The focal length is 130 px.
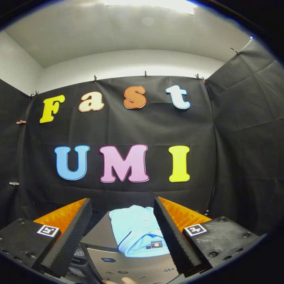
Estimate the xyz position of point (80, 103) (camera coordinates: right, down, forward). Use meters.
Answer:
(-0.559, -0.417, 1.045)

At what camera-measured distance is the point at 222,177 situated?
32.70 inches

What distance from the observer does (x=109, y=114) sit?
3.313ft

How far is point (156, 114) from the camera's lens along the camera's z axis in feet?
3.31

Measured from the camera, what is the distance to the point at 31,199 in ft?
2.51

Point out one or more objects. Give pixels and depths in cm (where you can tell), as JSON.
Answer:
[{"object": "folded shirt", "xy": [136, 232], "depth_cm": 29.8}, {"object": "washing machine", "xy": [120, 266]}]

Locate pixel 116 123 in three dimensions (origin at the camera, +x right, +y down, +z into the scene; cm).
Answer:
(-19.9, -16.6, 98.7)

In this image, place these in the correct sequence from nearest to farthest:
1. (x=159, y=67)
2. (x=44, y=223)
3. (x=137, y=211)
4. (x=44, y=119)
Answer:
(x=44, y=223) < (x=137, y=211) < (x=44, y=119) < (x=159, y=67)

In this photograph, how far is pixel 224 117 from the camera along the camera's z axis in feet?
2.93

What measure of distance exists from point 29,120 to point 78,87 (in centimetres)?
70.4

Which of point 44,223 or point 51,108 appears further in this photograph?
point 51,108

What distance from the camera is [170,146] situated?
0.94 m

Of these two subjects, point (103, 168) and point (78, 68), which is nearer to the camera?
point (103, 168)

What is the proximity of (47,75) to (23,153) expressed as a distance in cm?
144.4

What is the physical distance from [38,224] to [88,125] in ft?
3.35

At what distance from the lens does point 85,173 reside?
876 millimetres

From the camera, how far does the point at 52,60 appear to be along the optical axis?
132.3 centimetres

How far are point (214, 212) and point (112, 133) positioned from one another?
1100 mm
